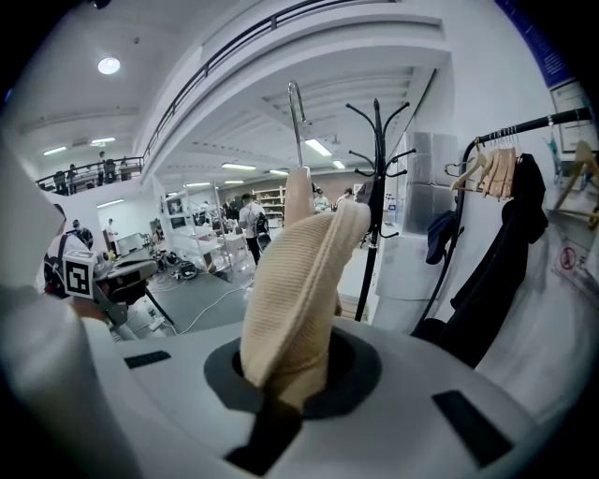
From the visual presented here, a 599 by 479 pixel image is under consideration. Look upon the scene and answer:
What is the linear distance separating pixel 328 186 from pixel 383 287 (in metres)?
4.598

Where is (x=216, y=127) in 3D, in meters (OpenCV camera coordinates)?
(-1.483, -1.998, 1.912)

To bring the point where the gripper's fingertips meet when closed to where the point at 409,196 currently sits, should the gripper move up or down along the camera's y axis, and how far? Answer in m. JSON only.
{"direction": "up", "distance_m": 0.326}

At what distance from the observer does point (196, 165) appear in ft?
12.274

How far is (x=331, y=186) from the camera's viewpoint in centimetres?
487.4

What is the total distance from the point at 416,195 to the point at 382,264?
52.2cm

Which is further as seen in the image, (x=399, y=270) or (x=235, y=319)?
(x=235, y=319)

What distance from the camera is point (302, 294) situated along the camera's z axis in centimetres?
6.0

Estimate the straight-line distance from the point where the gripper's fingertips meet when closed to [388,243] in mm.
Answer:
969

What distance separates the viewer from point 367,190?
0.674 meters

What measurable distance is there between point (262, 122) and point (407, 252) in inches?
112.10

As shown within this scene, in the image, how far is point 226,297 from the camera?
5.907 feet

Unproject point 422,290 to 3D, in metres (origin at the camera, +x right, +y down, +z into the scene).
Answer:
(0.899, 0.374, 0.812)

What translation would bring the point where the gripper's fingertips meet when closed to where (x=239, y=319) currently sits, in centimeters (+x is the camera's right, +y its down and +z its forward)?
(-68.7, 86.1, 131.2)

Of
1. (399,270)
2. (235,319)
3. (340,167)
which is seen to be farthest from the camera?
(340,167)

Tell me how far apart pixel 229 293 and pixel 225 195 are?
4.667 m

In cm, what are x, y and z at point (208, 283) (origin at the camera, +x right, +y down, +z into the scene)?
(-155.1, 75.2, 209.5)

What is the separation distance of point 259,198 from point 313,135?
10.450ft

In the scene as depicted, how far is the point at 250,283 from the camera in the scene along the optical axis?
2469 millimetres

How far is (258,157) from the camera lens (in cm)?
398.4

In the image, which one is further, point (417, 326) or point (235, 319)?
point (235, 319)

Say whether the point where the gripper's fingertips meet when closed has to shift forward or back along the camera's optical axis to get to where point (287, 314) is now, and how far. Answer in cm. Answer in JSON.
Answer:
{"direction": "back", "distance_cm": 4.8}

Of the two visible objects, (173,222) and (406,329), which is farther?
(173,222)

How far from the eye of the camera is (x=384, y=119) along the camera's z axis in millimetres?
1830

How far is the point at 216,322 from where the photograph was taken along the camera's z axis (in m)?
1.351

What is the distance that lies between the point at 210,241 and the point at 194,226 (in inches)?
38.42

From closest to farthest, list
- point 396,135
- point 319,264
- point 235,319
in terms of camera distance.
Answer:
point 319,264 → point 235,319 → point 396,135
